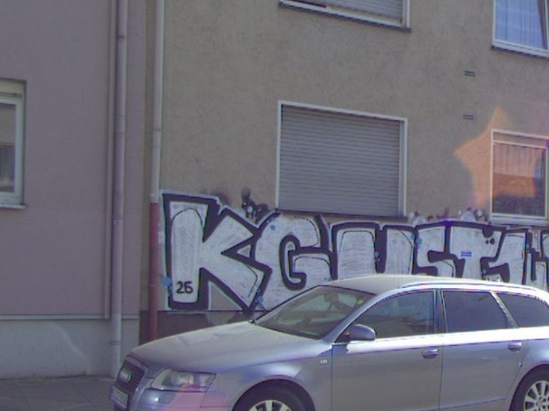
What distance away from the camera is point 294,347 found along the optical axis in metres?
6.49

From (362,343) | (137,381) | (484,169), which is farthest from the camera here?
(484,169)

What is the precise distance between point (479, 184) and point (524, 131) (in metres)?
1.40

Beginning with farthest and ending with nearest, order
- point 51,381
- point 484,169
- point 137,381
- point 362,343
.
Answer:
point 484,169
point 51,381
point 362,343
point 137,381

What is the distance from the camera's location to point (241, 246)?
1108 cm

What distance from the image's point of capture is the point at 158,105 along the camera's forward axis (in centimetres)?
1074

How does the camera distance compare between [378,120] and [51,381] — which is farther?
[378,120]

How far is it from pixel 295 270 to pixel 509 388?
4603mm

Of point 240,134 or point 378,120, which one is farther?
point 378,120

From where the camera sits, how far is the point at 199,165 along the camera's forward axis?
1089 centimetres

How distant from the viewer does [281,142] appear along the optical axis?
37.6 feet

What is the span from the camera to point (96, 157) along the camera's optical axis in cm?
1034

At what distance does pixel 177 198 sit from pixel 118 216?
816 mm

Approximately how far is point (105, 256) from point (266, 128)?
8.97 feet

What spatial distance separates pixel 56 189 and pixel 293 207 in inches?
122

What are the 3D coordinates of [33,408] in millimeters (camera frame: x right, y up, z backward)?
(-2302, -1902, -8060)

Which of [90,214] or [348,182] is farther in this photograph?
[348,182]

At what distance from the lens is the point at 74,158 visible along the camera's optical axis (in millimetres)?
10265

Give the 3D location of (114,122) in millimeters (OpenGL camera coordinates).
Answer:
(-1918, 953, -10342)

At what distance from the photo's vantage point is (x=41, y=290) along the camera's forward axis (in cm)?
1003

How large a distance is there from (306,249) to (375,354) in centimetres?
471

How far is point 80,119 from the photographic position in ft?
33.8

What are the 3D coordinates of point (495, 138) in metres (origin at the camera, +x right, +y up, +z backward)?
(3.63, 1.07, -13.01)
